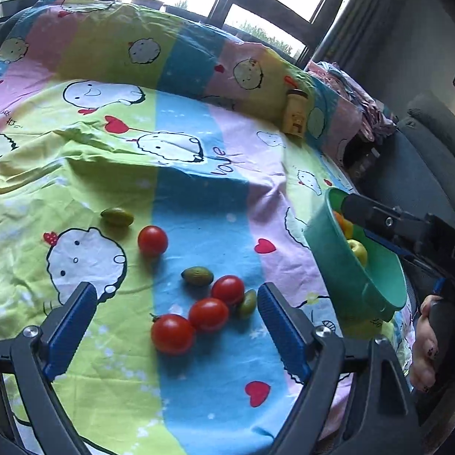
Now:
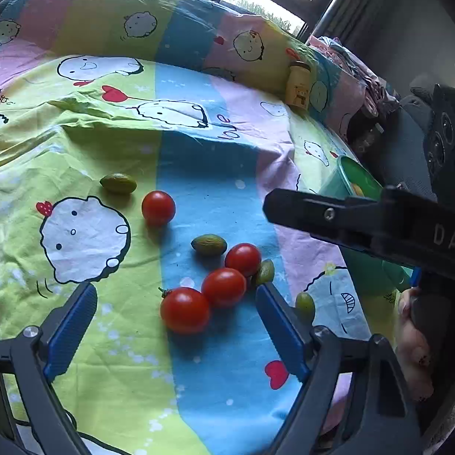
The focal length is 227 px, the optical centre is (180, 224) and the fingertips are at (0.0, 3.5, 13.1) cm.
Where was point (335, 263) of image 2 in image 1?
[318, 292]
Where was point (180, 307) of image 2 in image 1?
[168, 331]
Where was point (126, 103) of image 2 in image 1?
[127, 135]
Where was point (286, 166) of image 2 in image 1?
[276, 199]
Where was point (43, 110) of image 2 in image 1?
[48, 139]
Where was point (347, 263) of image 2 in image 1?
[330, 293]
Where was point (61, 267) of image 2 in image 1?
[64, 291]
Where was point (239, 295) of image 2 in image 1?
[222, 322]
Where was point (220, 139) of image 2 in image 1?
[213, 175]
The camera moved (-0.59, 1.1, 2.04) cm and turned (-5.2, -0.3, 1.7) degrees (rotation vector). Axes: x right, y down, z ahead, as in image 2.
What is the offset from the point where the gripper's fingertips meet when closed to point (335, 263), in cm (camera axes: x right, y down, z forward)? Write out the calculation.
In image 1: (318, 292)
Lens distortion: too large to triangulate
Estimated depth ≈ 18.9 cm
Right of the camera ≈ 15.8 cm
Down from the camera ≈ 3.9 cm
From the fingertips = (right, down, depth) − fingertips = (15.8, 3.9, 18.9) − (0.0, 3.5, 13.1) = (15.8, 0.4, 5.8) cm
If I closed now, would that point be between the fingertips? no
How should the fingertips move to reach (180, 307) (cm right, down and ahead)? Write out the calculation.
In image 1: (168, 331)
Lens distortion: small
With the camera's turn undone = (168, 331) rotated by (5.2, 0.3, -1.7) degrees = (172, 307)
Parallax in x = 172 − 180 = -8 px, too small to triangulate
Estimated depth ≈ 13.3 cm
Right of the camera ≈ 0.0 cm
Down from the camera ≈ 5.1 cm
From the fingertips = (right, down, depth) − fingertips = (0.0, 5.1, 13.3) − (0.0, 3.5, 13.1) = (0.0, 1.6, 0.2) cm
If I closed now, would that point be between the fingertips? maybe
